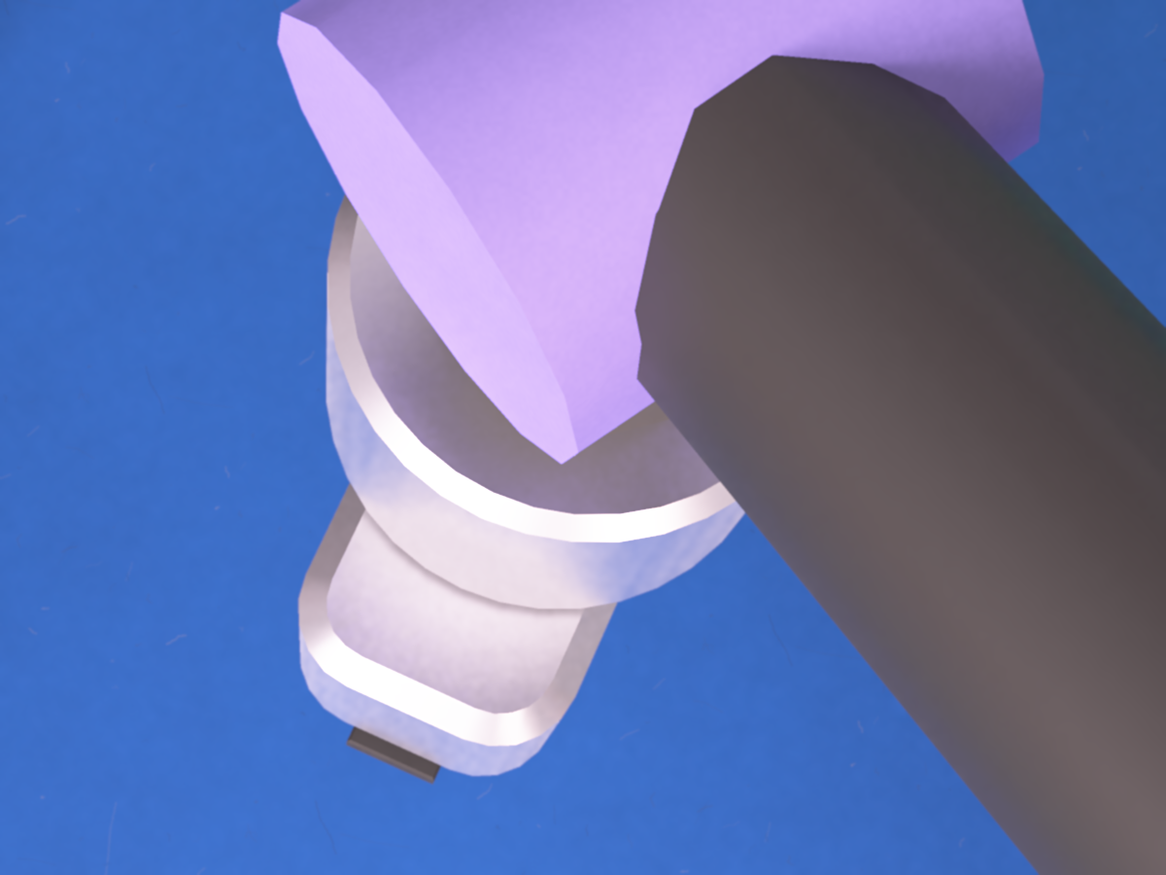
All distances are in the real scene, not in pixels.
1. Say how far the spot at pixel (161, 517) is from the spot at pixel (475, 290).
Just about 1.116 metres.
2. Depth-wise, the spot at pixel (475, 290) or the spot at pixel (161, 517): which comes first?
The spot at pixel (475, 290) is nearer.
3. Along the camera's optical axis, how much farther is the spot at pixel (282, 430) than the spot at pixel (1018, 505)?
I'd say 1.147 metres.
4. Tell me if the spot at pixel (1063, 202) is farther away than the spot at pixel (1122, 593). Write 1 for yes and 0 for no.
1
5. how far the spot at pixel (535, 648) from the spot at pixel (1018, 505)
Best guess: 0.175 metres.
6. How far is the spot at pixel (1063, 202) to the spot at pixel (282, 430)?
They're about 0.444 metres apart.
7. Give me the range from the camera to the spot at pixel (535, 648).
Depth: 0.401 metres.
